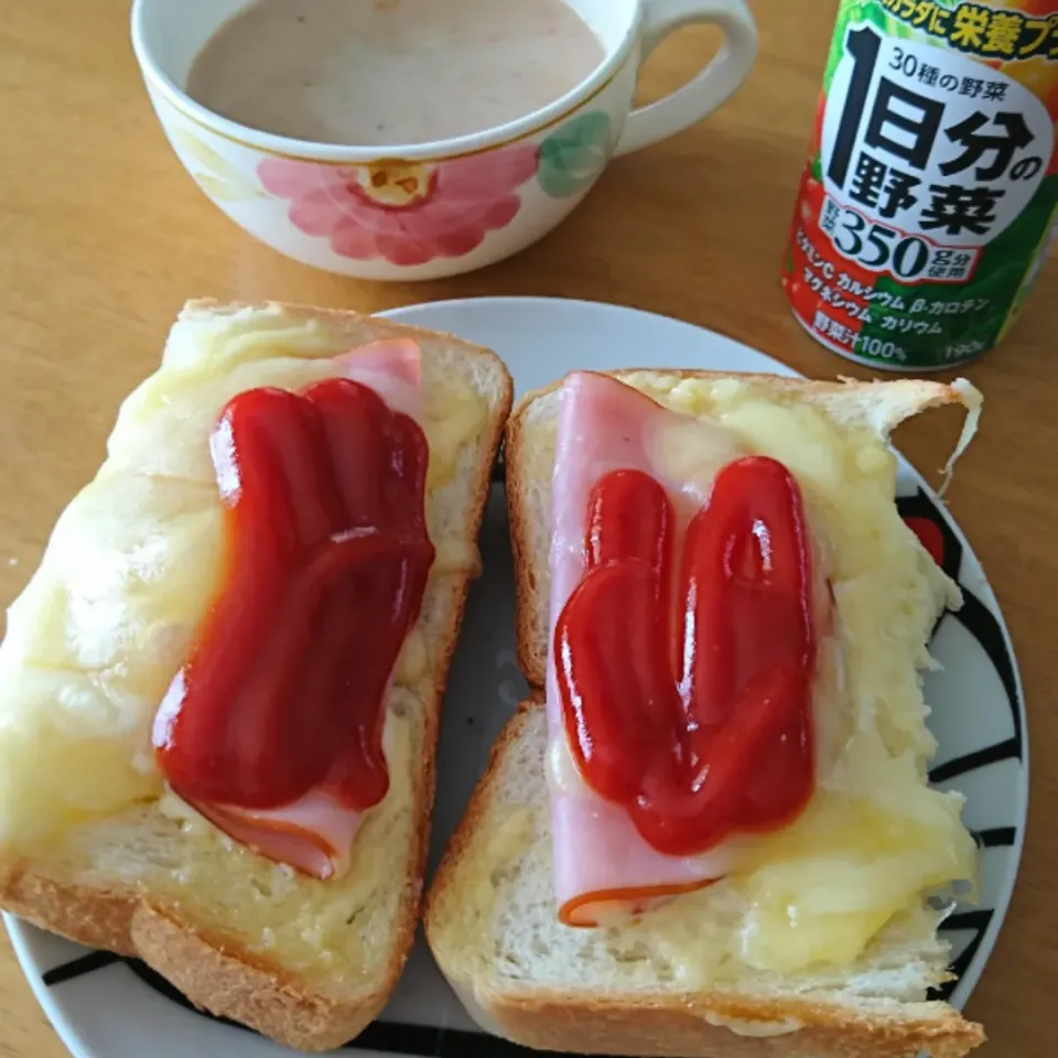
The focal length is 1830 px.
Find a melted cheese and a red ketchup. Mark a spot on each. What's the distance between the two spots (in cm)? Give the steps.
Melted cheese: at (856, 714), depth ≈ 31.1 cm
Red ketchup: at (303, 601), depth ≈ 30.9 cm
Difference in the image plane ≈ 9.6 cm
Depth difference = 31.1 - 30.9 = 0.2 cm
Straight-line distance = √(difference in the image plane² + depth difference²) = √(9.6² + 0.2²) = 9.6 cm
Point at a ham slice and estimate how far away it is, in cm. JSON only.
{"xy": [688, 478], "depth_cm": 33.0}
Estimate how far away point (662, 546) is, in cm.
31.9
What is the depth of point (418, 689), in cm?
33.1
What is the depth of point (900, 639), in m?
0.324
